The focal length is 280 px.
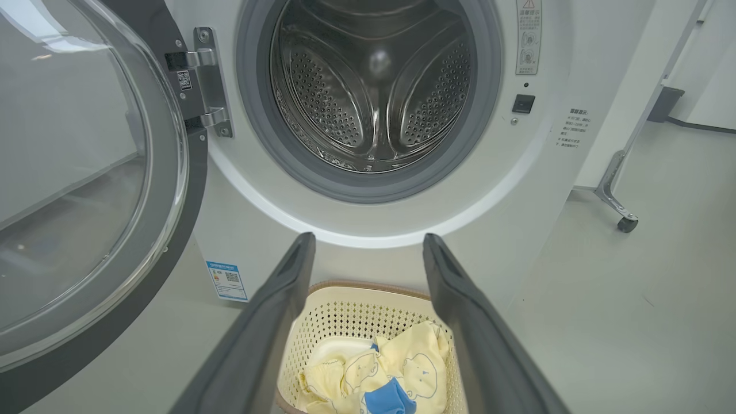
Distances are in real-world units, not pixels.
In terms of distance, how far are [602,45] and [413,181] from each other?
0.26 meters

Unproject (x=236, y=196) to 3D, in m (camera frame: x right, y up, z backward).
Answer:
(-0.204, 0.004, -0.443)

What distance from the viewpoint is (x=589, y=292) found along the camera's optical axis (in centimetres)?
70.6

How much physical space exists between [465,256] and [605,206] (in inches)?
39.31

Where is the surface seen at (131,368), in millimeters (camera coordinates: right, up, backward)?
(-422, -304, -489)

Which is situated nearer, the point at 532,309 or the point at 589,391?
the point at 589,391

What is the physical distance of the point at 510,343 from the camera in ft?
0.21

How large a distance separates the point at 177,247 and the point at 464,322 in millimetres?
390

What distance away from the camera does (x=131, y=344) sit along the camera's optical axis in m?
0.53

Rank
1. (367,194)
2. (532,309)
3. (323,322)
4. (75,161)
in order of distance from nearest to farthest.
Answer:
(75,161)
(367,194)
(323,322)
(532,309)

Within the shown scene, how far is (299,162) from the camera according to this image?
42.0 centimetres

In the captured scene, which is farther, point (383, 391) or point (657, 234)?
point (657, 234)

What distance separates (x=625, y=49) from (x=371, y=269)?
442 millimetres

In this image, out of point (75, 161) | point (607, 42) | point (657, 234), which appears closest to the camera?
point (75, 161)

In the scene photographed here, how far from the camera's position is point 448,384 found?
43.1cm

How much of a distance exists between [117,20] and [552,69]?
1.374 ft

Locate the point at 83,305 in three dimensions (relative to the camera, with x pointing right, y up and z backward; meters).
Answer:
(-0.225, -0.084, -0.215)

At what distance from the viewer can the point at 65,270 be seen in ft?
0.81

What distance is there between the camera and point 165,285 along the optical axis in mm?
649

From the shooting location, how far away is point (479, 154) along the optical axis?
38.3cm

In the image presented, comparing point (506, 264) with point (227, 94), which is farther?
point (506, 264)

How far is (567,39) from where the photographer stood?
292mm

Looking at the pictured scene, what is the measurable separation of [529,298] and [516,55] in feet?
1.94
